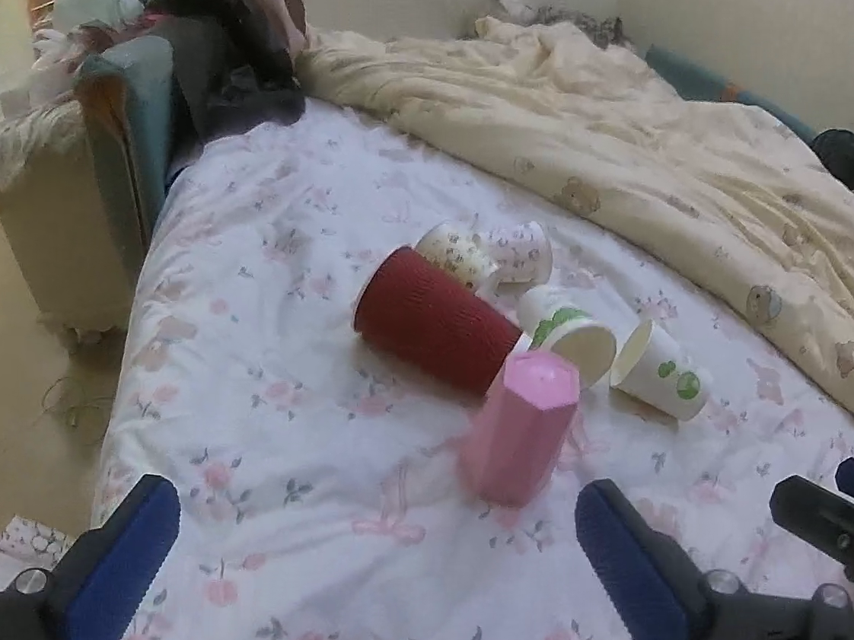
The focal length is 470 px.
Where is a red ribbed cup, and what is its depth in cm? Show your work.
Location: (412, 313)
Endpoints: (410, 363), (460, 284)
Size in pixels = sqrt((460 - 410)^2 + (363 - 284)^2) = 93 px
True size ≈ 7.3 cm
Depth = focal length * true size / size in pixels = 470 * 7.3 / 93 = 36.9 cm
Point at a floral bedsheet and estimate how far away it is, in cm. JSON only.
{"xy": [341, 616], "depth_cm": 23.8}
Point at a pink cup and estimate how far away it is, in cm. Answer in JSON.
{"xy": [510, 450], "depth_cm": 27.9}
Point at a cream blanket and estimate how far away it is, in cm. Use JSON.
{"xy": [717, 189], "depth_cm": 61.4}
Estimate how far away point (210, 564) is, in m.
0.255
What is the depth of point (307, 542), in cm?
27.1
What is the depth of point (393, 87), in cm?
76.7
